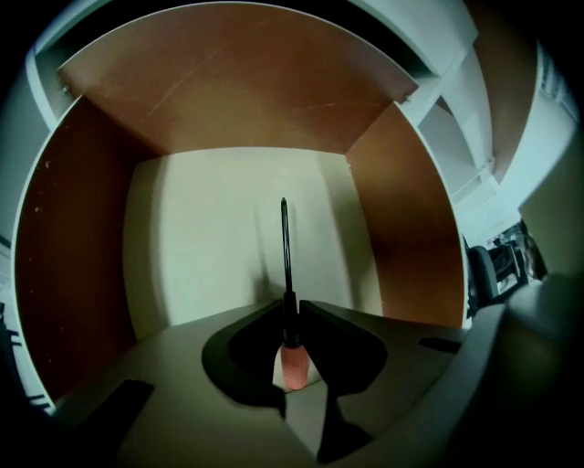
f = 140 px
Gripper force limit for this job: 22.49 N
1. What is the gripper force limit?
22.49 N
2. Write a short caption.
A screwdriver held by a gripper at an empty brown-sided compartment.
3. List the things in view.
screwdriver, gripper jaws, open box-like compartment
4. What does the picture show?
A gripper holds a screwdriver over an open compartment with brown sides and a pale bottom.
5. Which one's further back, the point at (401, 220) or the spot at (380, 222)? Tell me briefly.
The spot at (380, 222), it's more distant.
